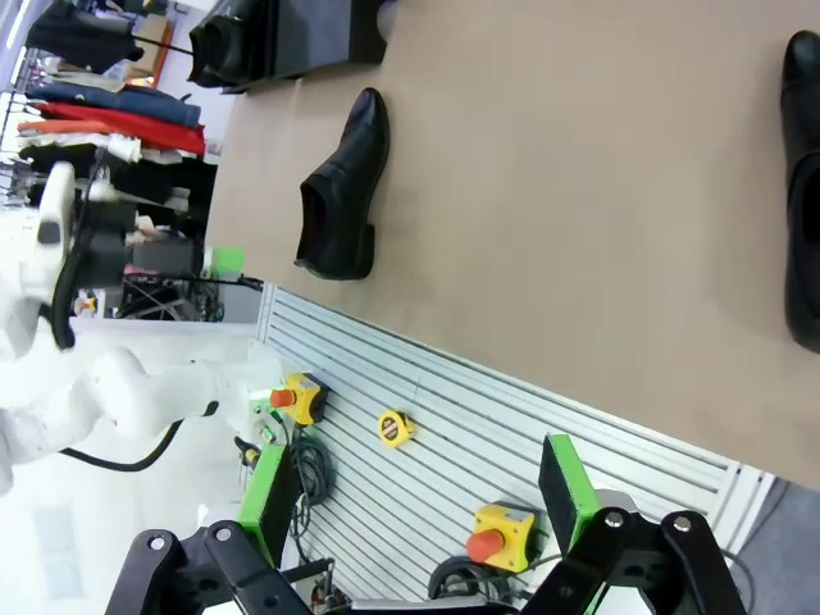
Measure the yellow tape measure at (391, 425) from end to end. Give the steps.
Real size ≈ 6.4 cm
Edges: (380, 414), (407, 441)
Size in the image = sqrt((407 - 380)^2 + (441 - 414)^2) = 38 px
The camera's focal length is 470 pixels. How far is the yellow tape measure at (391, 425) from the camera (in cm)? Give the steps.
Depth = focal length * real size / size in the image = 470 * 6.4 / 38 = 79.2 cm
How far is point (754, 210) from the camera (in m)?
0.31
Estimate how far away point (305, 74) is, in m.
0.76
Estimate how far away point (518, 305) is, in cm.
47.6
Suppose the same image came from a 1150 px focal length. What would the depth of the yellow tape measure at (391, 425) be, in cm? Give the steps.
Depth = focal length * real size / size in the image = 1150 * 6.4 / 38 = 193.7 cm
